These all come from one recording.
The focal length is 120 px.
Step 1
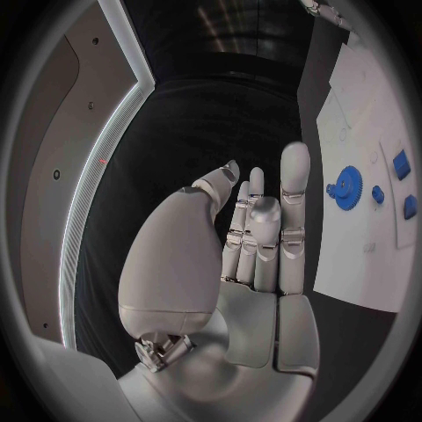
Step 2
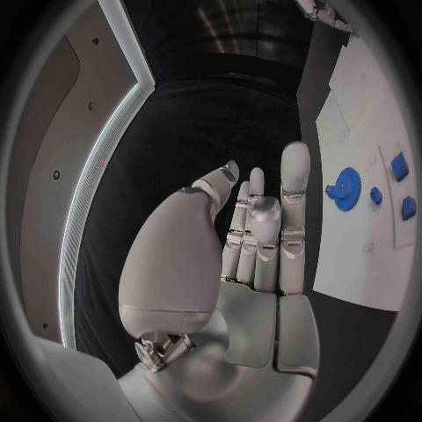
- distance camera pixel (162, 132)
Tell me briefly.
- Pixel (162, 132) lies at roughly 82.5 cm from the camera.
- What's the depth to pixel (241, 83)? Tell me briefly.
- Pixel (241, 83) sits 75.2 cm from the camera.
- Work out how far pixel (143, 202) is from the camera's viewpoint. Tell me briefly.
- Pixel (143, 202) sits 69.2 cm from the camera.
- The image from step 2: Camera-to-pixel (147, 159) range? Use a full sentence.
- From where the picture was taken, pixel (147, 159) is about 78.4 cm away.
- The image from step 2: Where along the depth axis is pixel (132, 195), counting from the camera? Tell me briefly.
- The image puts pixel (132, 195) at a depth of 73.9 cm.
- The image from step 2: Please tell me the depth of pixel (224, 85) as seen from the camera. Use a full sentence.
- The estimated depth of pixel (224, 85) from the camera is 79.2 cm.
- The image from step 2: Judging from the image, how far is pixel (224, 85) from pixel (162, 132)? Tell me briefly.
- The distance from pixel (224, 85) to pixel (162, 132) is 60.6 cm.
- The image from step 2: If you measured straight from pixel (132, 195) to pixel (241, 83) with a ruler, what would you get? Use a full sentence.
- Measured point to point, pixel (132, 195) and pixel (241, 83) are 111.5 cm apart.
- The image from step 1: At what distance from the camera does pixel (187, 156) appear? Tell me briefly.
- In camera coordinates, pixel (187, 156) has a depth of 67.7 cm.
